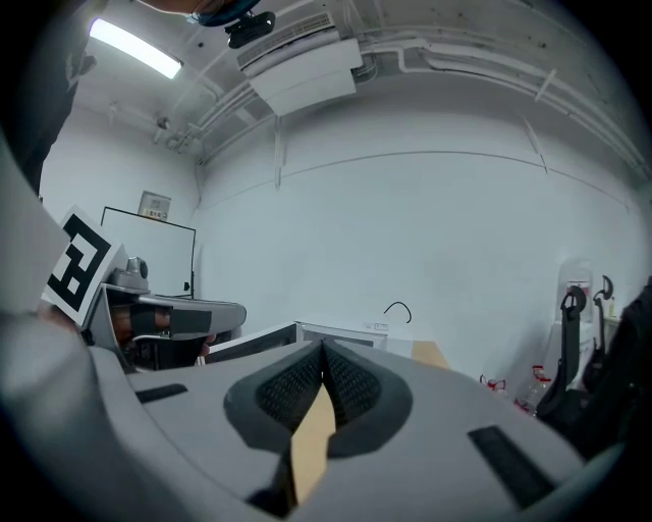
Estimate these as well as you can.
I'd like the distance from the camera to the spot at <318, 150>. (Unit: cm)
122.2

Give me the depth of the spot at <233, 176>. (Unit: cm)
165.8

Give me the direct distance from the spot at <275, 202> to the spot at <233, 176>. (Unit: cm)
94.3

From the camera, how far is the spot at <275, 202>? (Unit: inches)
52.9

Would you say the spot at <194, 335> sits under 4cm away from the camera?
No

